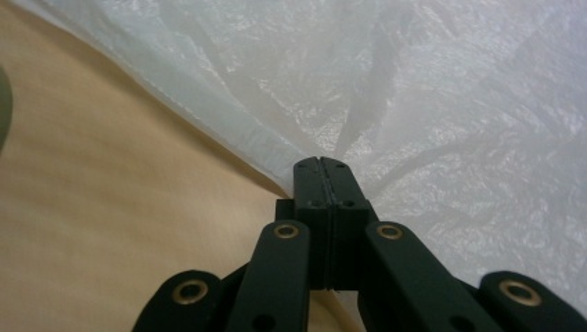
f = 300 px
Estimate how far from the lens the point at x=78, y=162 is. In centimetres, please. Format: JSON
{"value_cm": 11.6}
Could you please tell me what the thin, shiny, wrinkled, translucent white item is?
A plastic sheet or bag
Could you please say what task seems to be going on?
Handling a piece of plastic
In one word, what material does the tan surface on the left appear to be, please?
Wood
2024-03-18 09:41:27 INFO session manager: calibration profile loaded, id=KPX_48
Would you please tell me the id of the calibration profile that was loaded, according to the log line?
The calibration profile id is KPX_48.
the depth at the bag @ x=449, y=104, in centimetres? Format: JSON
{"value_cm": 13.0}
